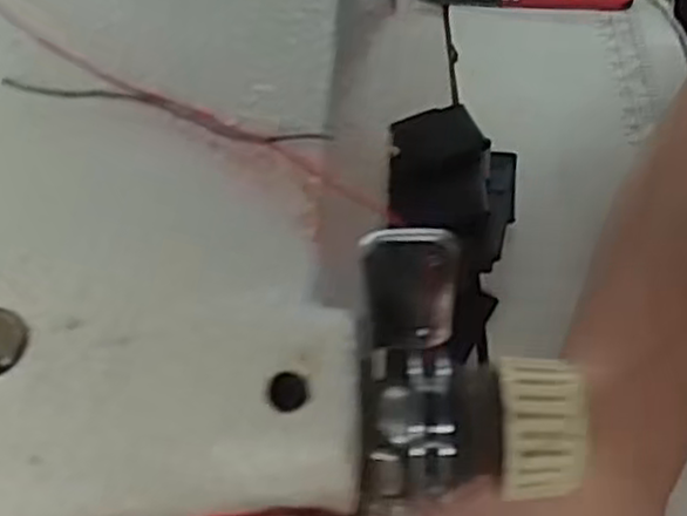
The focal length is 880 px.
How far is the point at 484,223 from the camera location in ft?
1.033

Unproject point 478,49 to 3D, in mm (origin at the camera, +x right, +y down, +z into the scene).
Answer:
(64, -98, 411)

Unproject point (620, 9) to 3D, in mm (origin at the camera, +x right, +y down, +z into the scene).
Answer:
(139, -124, 429)

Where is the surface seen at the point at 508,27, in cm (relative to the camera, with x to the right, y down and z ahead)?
(8.0, -11.2, 42.3)

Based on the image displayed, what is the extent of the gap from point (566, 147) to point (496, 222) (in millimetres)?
85

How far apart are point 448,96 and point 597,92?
7.0 centimetres

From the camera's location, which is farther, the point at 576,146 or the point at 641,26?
the point at 641,26

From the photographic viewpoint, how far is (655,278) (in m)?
0.302

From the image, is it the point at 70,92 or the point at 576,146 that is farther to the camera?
the point at 576,146

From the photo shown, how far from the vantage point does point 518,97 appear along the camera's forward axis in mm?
397

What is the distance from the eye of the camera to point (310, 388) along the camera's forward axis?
0.082 m

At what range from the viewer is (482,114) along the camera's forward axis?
390 millimetres

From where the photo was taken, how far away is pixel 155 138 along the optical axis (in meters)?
0.098

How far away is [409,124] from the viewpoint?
380 mm

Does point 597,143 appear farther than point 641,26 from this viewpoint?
No

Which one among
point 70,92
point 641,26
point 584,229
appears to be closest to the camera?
point 70,92

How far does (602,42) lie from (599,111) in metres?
0.048

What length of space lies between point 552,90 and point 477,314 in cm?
13.2

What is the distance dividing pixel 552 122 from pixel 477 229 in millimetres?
103

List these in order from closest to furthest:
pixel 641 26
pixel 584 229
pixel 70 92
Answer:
pixel 70 92 → pixel 584 229 → pixel 641 26

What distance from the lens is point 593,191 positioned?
1.206 feet

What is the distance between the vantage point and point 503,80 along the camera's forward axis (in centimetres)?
40.3

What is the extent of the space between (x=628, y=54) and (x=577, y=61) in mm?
27
